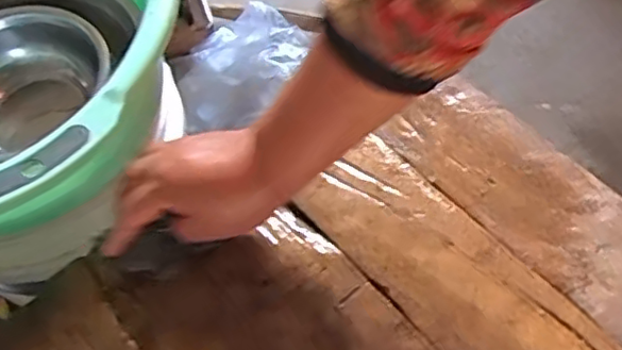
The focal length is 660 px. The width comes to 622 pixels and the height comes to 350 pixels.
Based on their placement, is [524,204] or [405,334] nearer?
[405,334]

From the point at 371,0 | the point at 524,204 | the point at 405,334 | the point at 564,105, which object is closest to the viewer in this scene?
the point at 371,0

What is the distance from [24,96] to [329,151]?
37.1cm

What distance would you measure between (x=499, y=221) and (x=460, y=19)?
0.21 m

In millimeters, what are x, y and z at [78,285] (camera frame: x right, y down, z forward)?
(-172, 82, 504)

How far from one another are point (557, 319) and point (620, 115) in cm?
102.2

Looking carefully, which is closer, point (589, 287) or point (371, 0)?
point (371, 0)

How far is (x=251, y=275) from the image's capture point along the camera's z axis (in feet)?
1.62

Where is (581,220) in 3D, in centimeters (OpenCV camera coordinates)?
(20.9, 3.5, 49.3)

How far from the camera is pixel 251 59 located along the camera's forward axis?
1322mm

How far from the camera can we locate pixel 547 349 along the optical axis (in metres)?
0.45

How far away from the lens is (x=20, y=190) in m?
0.45

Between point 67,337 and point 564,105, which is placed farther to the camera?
point 564,105

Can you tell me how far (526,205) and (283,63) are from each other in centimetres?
90.3

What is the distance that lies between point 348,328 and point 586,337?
16.7cm

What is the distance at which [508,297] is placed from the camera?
466mm

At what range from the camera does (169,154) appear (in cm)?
46.6

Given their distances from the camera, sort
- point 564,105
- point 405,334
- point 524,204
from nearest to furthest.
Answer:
point 405,334
point 524,204
point 564,105

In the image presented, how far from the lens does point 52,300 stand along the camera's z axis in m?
0.50

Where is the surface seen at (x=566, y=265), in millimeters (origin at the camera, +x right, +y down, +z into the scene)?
(191, 68, 477)

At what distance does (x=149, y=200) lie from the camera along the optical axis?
1.512 ft

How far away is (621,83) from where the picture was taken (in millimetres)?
1326

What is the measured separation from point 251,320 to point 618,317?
10.29 inches
